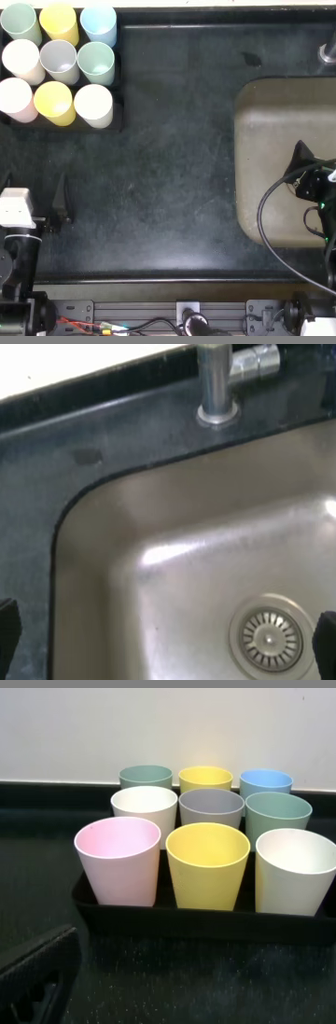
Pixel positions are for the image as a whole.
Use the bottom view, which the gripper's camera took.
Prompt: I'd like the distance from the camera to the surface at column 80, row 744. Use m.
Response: 0.469 m.

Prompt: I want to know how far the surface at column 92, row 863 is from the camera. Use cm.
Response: 26.3 cm.

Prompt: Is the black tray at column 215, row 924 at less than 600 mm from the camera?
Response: Yes.

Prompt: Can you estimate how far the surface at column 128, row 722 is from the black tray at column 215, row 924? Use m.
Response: 0.322 m.

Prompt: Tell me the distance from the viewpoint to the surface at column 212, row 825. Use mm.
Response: 291 mm.

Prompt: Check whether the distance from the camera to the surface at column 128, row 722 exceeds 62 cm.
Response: No.

